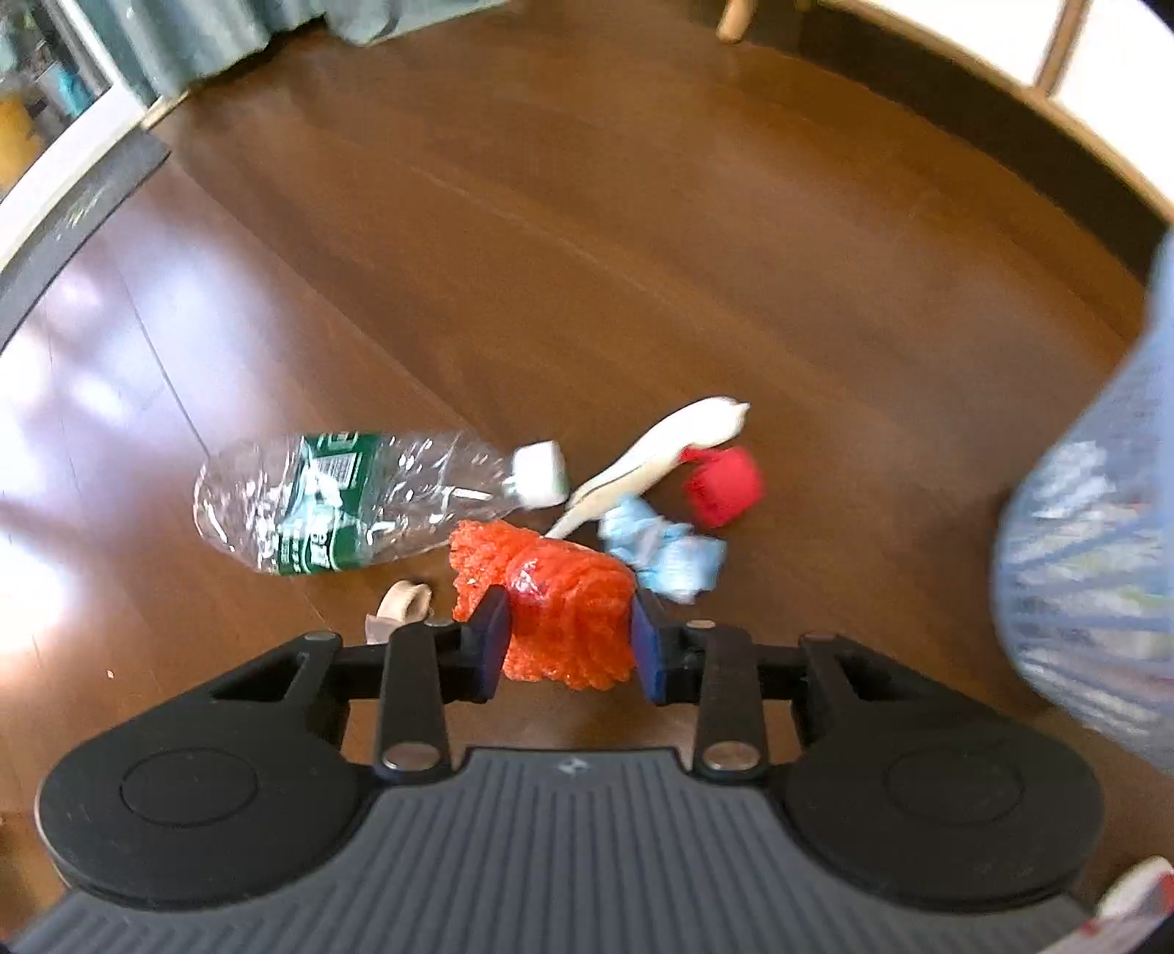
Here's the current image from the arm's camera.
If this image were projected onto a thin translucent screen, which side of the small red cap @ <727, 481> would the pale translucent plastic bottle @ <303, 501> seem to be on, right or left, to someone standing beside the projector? Left
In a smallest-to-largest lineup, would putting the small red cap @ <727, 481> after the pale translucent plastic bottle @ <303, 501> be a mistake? Yes
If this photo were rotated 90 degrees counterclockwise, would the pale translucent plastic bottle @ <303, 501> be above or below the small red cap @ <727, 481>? Below
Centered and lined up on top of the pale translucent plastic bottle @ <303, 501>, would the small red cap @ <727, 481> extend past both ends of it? No
